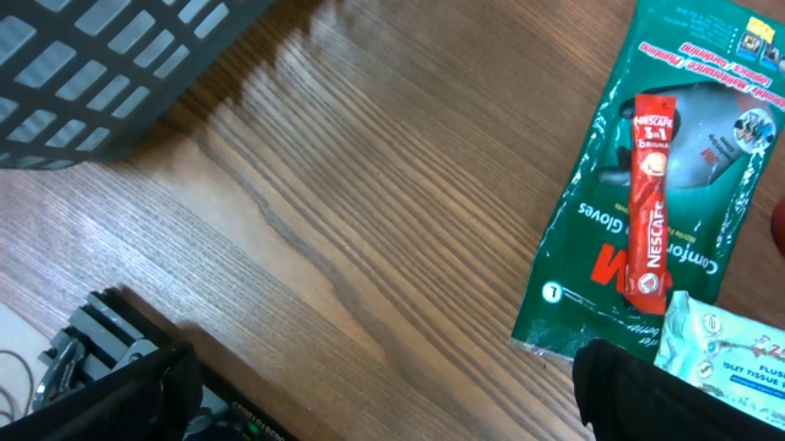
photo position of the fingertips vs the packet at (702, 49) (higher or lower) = lower
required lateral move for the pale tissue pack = right
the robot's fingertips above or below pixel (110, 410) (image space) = above
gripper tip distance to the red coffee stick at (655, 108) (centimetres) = 29.0
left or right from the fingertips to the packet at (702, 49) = right
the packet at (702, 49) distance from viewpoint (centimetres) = 28.6
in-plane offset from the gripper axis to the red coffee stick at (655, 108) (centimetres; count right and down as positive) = (18.8, -2.0)
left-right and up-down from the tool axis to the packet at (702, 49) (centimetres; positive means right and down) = (22.4, -5.8)
